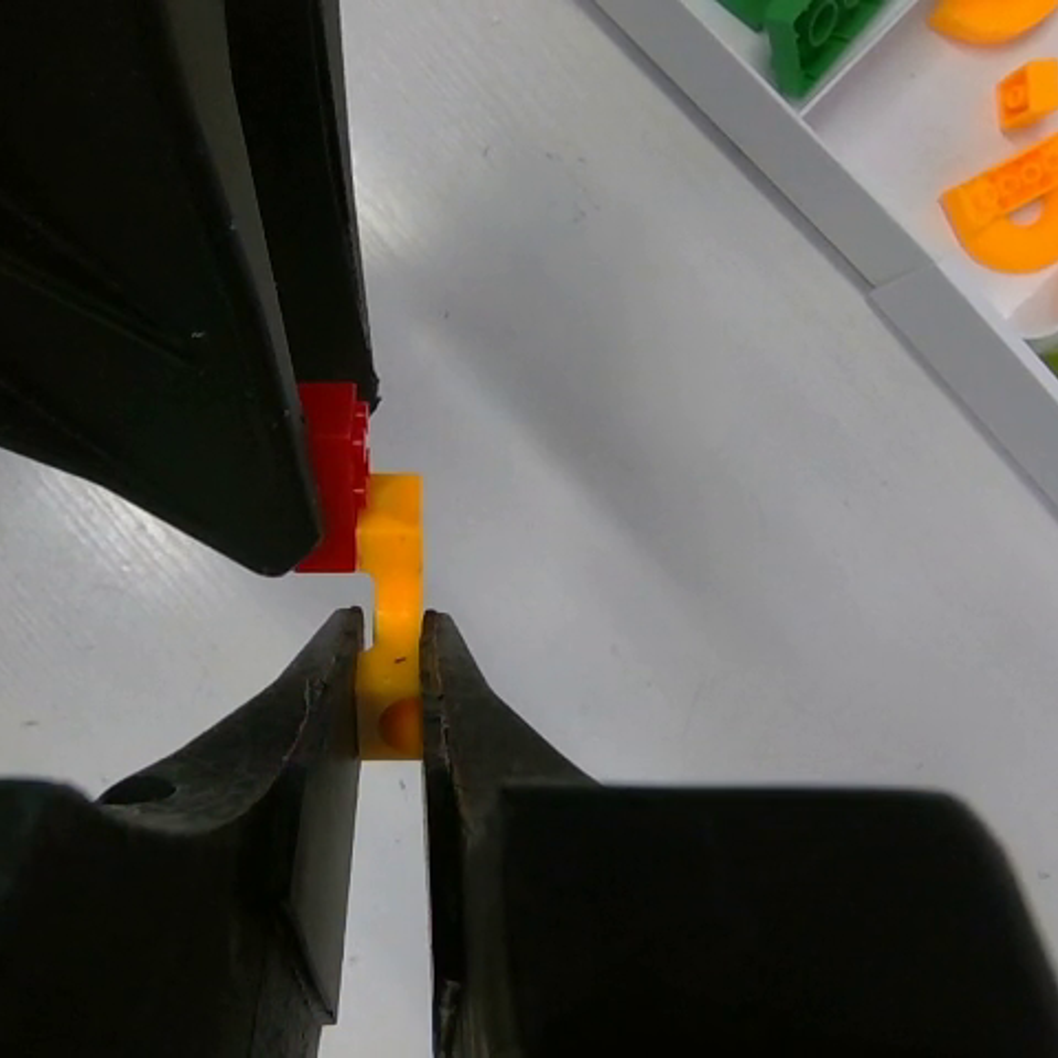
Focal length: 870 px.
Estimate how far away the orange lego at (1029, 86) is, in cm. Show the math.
Real size ≈ 1.8 cm
Endpoints: (1027, 65), (1033, 124)
Size in pixels = √((1033 − 1027)² + (124 − 65)²) = 59 px
Depth = focal length × real size / size in pixels = 870 × 1.8 / 59 = 26.5 cm
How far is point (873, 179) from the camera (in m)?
0.296
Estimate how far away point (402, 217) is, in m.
0.303
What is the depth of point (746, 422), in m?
0.305
